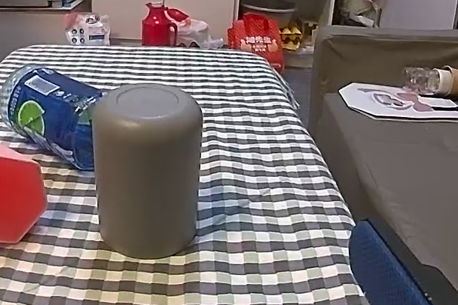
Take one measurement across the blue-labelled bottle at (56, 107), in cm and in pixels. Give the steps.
True size ≈ 6.7 cm
Edges: (40, 146), (70, 77)
Apparent size = √((70 − 40)² + (146 − 77)²) = 75 px
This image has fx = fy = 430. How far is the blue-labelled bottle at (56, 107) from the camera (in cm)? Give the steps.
Distance from the camera = focal length × true size / apparent size = 430 × 6.7 / 75 = 38.4 cm
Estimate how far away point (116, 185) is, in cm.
25.7
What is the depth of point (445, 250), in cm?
53.0
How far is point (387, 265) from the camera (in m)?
0.08
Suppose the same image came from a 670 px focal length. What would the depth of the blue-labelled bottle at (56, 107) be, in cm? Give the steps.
Distance from the camera = focal length × true size / apparent size = 670 × 6.7 / 75 = 59.9 cm
